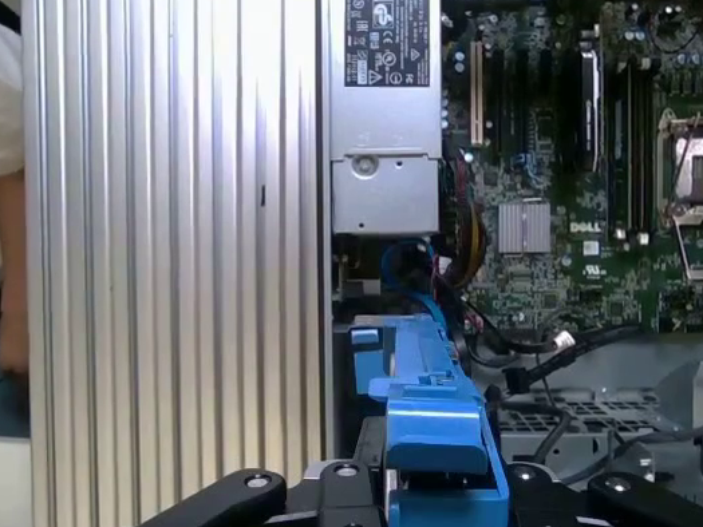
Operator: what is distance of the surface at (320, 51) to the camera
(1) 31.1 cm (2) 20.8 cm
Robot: 1
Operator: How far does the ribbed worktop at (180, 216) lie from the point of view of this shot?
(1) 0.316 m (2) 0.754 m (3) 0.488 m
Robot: 3
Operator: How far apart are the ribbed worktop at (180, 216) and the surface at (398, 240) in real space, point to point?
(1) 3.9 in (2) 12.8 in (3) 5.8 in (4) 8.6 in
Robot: 4
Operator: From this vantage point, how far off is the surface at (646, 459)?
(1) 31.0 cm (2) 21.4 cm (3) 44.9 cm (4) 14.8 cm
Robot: 1
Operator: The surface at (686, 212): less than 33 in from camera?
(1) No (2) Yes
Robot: 2
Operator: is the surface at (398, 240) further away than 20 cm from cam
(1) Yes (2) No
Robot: 1
